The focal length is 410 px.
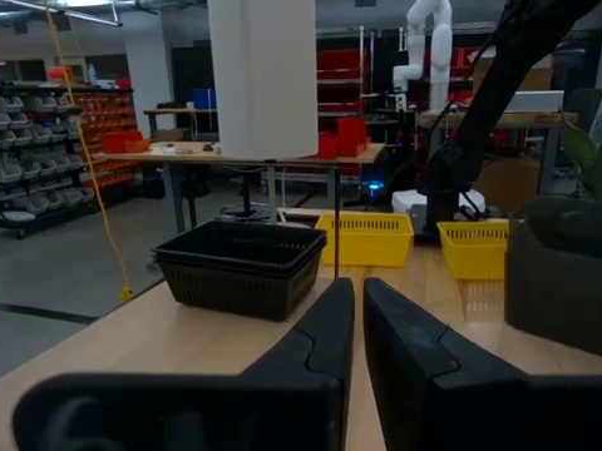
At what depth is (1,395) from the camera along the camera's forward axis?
1.230ft

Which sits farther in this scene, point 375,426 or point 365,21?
point 365,21

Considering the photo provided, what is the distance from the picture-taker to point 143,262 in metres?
2.634

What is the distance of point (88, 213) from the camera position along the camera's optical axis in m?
3.800

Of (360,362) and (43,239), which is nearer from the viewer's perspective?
(360,362)

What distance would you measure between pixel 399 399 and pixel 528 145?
3.256 m

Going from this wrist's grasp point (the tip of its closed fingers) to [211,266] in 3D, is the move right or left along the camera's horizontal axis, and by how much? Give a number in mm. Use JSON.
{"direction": "left", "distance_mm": 120}

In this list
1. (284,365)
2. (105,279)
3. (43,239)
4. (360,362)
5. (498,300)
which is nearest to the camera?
(284,365)

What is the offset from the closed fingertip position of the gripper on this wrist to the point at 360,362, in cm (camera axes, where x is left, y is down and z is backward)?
(-4.6, 12.5, -31.4)

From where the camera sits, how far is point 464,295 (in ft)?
1.822

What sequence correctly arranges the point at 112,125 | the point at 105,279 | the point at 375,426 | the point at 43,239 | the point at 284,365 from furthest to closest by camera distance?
the point at 112,125, the point at 43,239, the point at 105,279, the point at 375,426, the point at 284,365

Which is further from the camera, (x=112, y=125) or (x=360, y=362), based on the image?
(x=112, y=125)

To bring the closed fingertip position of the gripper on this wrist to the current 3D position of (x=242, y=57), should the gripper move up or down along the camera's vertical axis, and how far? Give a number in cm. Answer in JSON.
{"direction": "up", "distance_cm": 26.5}

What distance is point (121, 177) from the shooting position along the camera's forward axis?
3.991m

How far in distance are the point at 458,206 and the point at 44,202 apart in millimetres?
3588

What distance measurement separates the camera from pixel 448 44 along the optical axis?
2.112 metres

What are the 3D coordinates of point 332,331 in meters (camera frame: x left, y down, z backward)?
(-0.006, 0.019, -0.073)

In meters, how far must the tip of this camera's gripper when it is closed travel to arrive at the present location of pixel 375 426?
0.273

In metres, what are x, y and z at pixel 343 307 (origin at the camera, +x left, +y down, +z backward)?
(-0.009, 0.017, -0.084)

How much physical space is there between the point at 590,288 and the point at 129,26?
5.066 meters

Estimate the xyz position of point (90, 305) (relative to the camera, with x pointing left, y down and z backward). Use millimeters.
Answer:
(1069, 407, -2127)

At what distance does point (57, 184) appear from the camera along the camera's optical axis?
3.549 metres

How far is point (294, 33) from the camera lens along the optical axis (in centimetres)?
61.0

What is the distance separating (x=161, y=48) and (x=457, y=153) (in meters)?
4.575

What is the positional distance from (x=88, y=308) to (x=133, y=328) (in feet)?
6.202

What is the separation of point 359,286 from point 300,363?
21.49 inches

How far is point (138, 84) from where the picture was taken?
4582 millimetres
